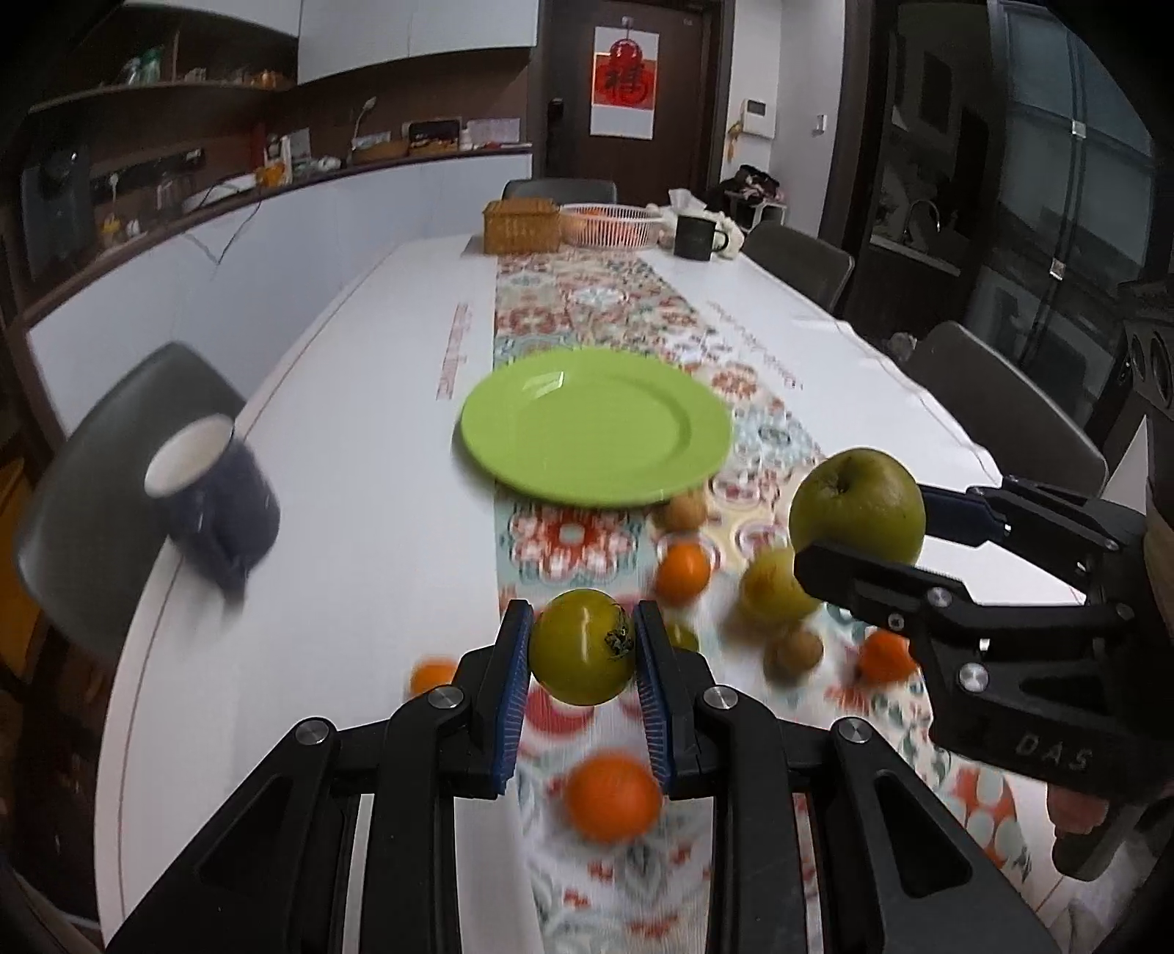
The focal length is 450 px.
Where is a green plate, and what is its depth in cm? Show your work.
Position in the image: (588, 425)
Endpoints: (461, 427), (730, 427)
Apparent size = 730 - 461 = 269 px
Physical size ≈ 21.4 cm
Distance = focal length * physical size / apparent size = 450 * 21.4 / 269 = 35.8 cm
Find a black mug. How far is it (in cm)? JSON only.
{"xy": [695, 233], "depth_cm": 81.9}
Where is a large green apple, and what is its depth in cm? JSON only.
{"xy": [862, 501], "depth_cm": 11.2}
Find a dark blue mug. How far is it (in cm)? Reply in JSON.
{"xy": [218, 505], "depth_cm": 21.1}
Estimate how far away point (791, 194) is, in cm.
165.5
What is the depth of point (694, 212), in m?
0.904
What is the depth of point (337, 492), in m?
0.309
